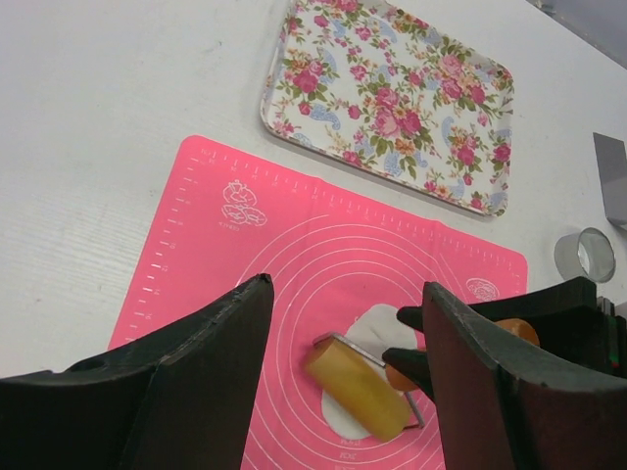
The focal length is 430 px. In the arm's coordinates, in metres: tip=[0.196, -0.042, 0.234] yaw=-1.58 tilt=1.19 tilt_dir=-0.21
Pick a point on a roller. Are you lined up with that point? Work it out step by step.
Roller: pixel (346, 377)
Going straight down, the gripper lands at: (232, 324)
Error right in the image ~ 0.088 m
Error up in the image ~ -0.041 m
Image right, in the arm's axes = (cos(yaw), sin(yaw)) = (cos(-1.58), sin(-1.58)) = (-0.009, -1.000)
Image up, in the arm's axes = (-sin(yaw), cos(yaw)) = (1.000, -0.009)
Move = error right * image right + error up * image up = 0.088 * (-0.009, -1.000) + (-0.041) * (1.000, -0.009) = (-0.042, -0.088) m
New position = tip + move = (0.196, -0.042) + (-0.042, -0.088) = (0.154, -0.130) m
Distance to move = sqrt((-0.042)**2 + (-0.088)**2) = 0.098 m
Lined up (within 0.02 m)? 0.098 >= 0.02, so no
